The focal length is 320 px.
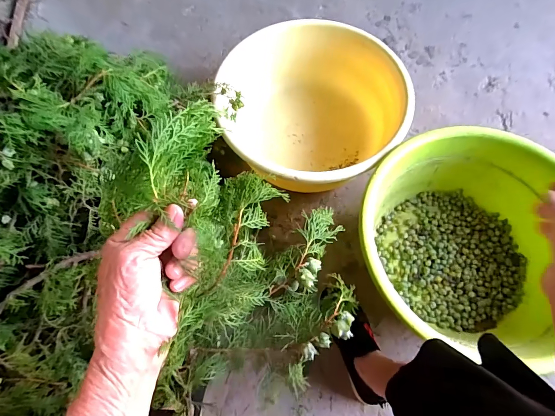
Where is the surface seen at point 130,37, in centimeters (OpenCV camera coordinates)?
(-46.4, -54.2, 101.0)

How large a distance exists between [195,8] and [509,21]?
101.2 centimetres

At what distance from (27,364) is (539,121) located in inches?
49.97

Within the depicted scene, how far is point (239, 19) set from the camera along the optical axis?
1044 millimetres

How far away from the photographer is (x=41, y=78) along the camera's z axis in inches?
19.90

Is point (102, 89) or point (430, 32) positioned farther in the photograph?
point (430, 32)

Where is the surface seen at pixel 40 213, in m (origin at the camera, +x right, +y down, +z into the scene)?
(-0.377, 0.009, 0.508)

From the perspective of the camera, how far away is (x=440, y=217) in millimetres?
769

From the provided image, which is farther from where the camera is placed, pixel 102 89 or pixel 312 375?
pixel 312 375

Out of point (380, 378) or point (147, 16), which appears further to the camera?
point (147, 16)

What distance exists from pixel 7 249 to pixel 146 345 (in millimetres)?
420

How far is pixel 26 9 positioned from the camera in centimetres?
101.5

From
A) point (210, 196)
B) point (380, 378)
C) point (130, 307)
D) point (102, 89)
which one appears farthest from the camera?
point (380, 378)

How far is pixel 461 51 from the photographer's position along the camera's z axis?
3.194ft

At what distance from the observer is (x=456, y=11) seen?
3.377 feet

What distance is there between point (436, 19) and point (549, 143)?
513mm

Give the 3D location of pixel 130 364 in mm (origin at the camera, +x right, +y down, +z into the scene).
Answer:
(-105, 112, 228)

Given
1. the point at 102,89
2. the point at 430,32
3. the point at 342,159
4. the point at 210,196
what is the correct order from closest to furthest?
1. the point at 210,196
2. the point at 102,89
3. the point at 342,159
4. the point at 430,32

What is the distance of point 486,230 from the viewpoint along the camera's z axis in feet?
2.452

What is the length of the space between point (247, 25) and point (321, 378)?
3.411 feet

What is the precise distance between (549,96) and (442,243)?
587 millimetres

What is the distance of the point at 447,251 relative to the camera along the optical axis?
72.9 centimetres

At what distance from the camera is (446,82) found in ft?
3.085
